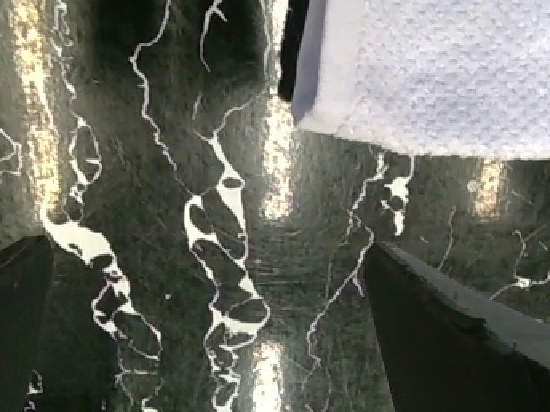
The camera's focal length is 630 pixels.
Relative to the camera, the point at (370,404) sits at a depth of 30.6 centimetres.
Between the point at (499,339) and the point at (454,7), the one lying at greater depth is the point at (454,7).
Along the camera's viewing axis, the point at (221,136) is 22.9 centimetres out.
The point at (271,313) and the point at (499,339) are 18.5 centimetres apart.
